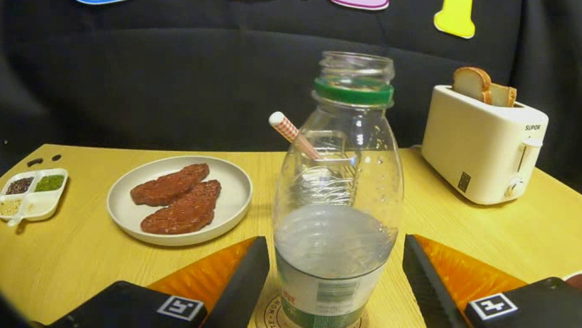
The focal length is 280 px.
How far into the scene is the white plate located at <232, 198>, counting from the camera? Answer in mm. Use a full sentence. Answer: The camera sees the white plate located at <232, 198> at a depth of 382 millimetres.
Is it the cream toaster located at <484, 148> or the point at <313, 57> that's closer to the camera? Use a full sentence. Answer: When the cream toaster located at <484, 148> and the point at <313, 57> are compared by distance to the camera, the closer is the cream toaster located at <484, 148>.
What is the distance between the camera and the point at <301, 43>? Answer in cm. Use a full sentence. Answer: The point at <301, 43> lies at roughly 50.2 centimetres from the camera.
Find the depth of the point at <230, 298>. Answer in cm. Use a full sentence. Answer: Measured from the camera, the point at <230, 298> is 9.7 centimetres away.
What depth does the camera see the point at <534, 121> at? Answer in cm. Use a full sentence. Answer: The estimated depth of the point at <534, 121> from the camera is 27.0 centimetres.
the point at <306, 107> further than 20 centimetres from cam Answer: yes
